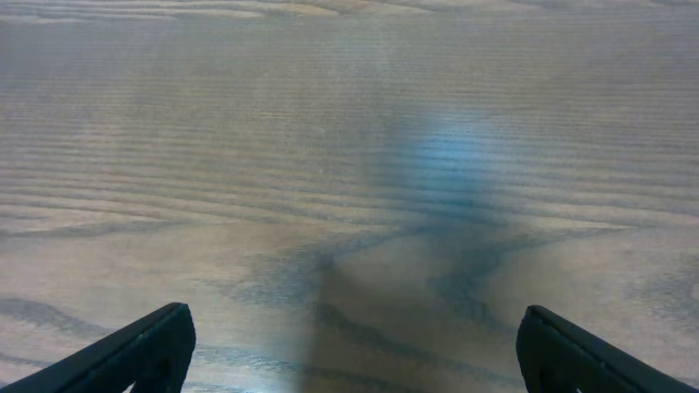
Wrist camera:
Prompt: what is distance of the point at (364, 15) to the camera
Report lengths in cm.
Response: 28.3 centimeters

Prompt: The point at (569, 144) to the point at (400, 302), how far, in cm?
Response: 14.7 centimeters

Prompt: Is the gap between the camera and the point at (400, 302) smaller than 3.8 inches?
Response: No

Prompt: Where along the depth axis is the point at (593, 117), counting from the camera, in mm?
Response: 229 millimeters

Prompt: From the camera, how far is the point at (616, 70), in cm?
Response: 24.3 centimeters

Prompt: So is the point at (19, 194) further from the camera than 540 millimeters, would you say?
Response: No

